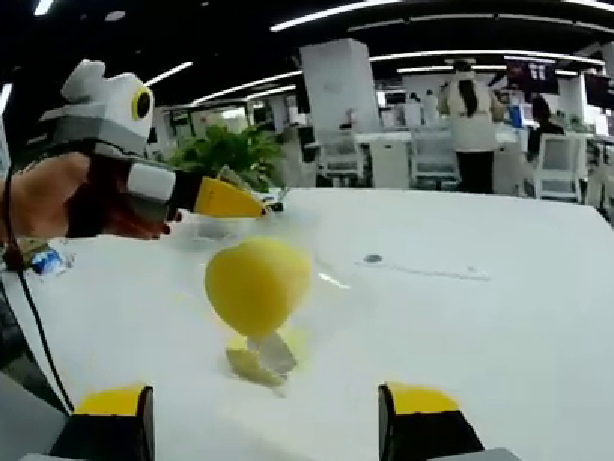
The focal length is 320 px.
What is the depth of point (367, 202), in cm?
103.8
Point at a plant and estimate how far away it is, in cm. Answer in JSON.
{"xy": [252, 152], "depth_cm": 85.5}
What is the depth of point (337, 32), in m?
4.415
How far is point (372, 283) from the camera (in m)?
0.561
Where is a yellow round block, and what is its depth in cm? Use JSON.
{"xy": [258, 277], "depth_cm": 23.1}
